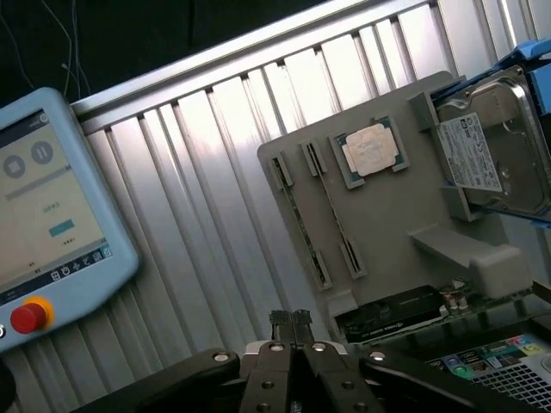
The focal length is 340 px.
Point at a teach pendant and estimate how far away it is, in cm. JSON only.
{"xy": [51, 216], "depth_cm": 34.9}
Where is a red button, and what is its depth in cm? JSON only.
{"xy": [28, 317], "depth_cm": 33.6}
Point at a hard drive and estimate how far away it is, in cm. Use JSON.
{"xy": [492, 155], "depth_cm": 24.0}
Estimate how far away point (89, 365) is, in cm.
39.8
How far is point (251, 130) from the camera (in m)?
0.355
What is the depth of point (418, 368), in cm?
9.1
